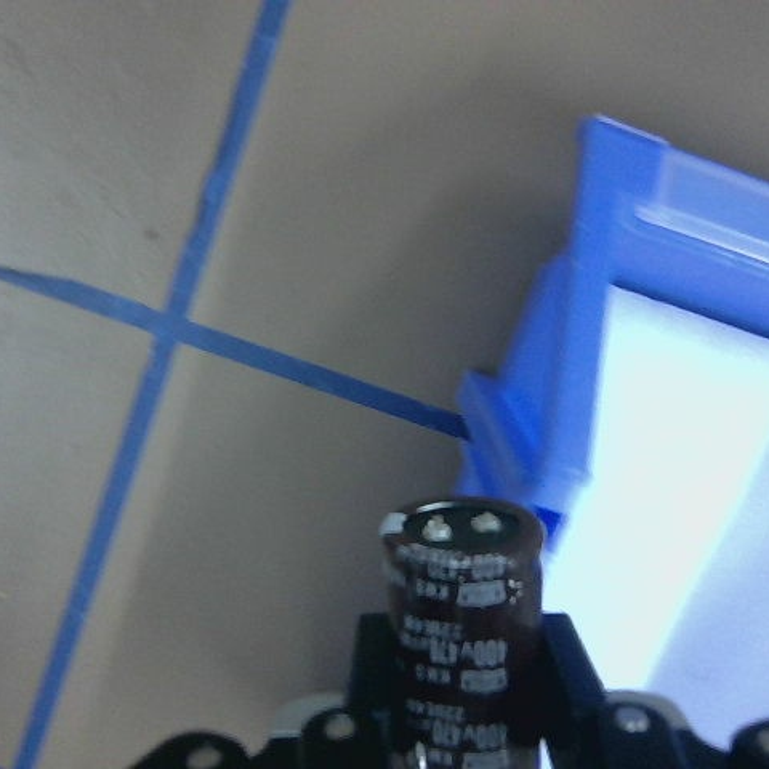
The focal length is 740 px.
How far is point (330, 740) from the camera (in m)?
0.108
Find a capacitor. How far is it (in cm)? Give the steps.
Pixel: (462, 553)
Endpoints: (394, 632), (539, 632)
Span in pixels = 539 − 394 = 145 px
Physical span ≈ 2.7 cm
Depth = focal length × physical span / span in pixels = 740 × 2.7 / 145 = 13.8 cm
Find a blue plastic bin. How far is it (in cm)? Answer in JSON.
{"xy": [676, 228], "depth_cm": 24.9}
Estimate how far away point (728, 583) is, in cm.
34.0
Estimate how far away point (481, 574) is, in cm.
13.4
